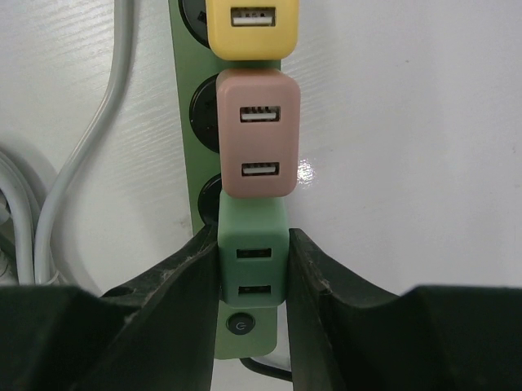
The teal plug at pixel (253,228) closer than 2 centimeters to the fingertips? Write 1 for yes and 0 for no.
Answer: 0
